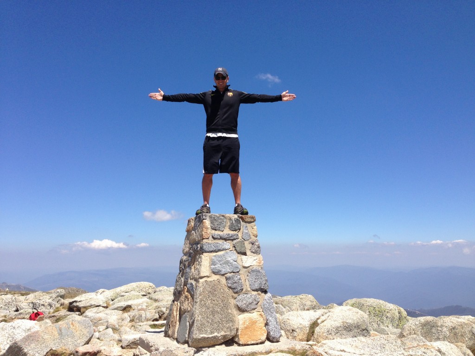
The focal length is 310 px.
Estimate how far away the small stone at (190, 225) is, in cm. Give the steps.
Edge pixels: (192, 217), (188, 232)
Real span ≈ 35.2 cm
Apparent span = sqrt((192 - 188)^2 + (232 - 217)^2) = 16 px
Depth = focal length * real span / apparent span = 310 * 35.2 / 16 = 682.0 cm
